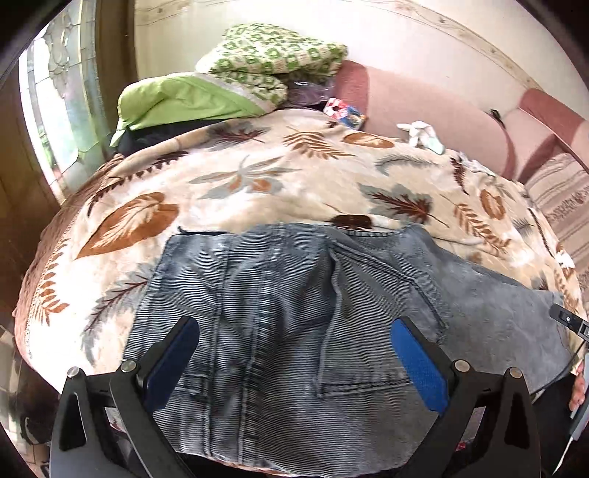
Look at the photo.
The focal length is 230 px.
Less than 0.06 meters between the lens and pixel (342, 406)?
no
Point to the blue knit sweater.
This photo doesn't show any blue knit sweater.
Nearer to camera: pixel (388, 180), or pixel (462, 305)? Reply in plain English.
The nearer one is pixel (462, 305).
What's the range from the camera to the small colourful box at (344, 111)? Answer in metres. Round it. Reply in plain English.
Roughly 0.56 meters.
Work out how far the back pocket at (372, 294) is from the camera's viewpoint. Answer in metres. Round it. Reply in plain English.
0.18 meters, roughly.
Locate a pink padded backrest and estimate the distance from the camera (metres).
(423, 99), 0.51 meters
